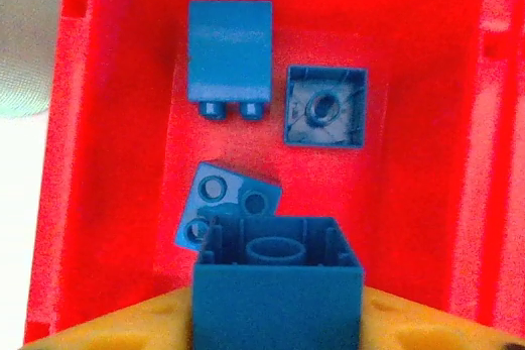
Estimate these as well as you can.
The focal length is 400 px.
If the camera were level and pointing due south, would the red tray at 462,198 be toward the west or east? west
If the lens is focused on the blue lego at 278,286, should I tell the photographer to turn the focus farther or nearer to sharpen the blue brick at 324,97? farther
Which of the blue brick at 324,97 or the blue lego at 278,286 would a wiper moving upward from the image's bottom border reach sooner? the blue lego
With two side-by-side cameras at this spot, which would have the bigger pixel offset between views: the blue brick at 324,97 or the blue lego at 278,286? the blue lego
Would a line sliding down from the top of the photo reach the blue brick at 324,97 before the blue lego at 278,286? yes
